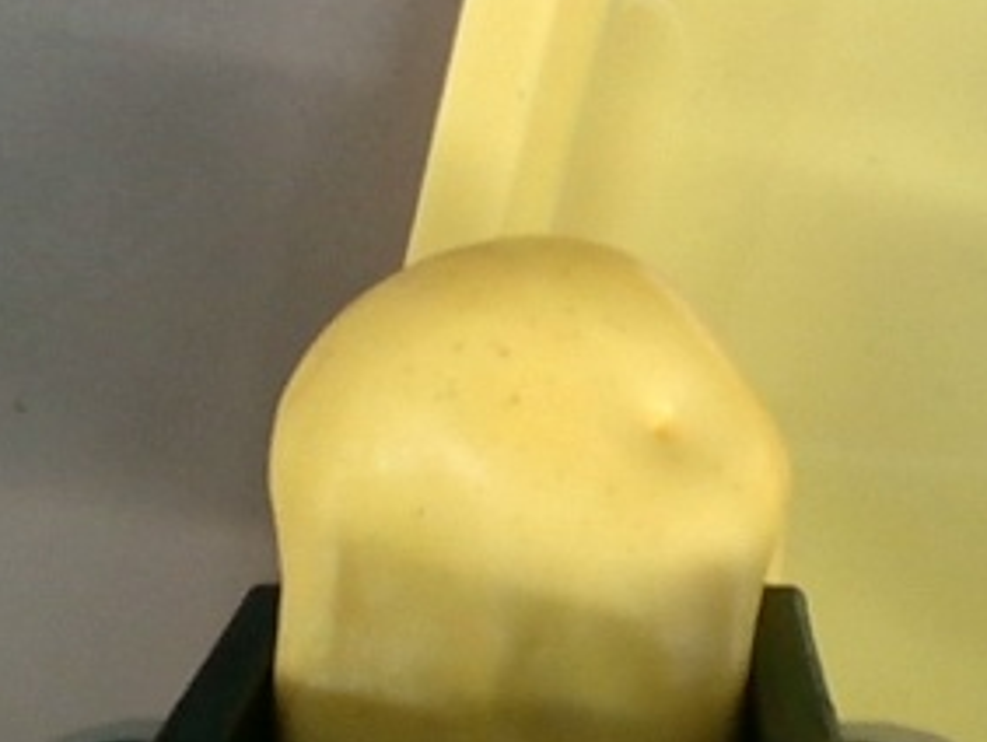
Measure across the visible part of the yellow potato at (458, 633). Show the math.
True span ~ 4.6 cm
Edge pixels: (281, 633), (750, 633)
Span in pixels = 750 - 281 = 469 px
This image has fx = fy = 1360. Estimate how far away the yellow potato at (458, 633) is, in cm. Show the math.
Depth = focal length * true span / span in pixels = 1360 * 4.6 / 469 = 13.3 cm
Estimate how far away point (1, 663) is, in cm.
29.3
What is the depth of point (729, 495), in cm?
13.2
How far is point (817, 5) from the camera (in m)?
0.24
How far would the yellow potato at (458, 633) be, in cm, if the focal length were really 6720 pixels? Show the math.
Depth = focal length * true span / span in pixels = 6720 * 4.6 / 469 = 65.9 cm
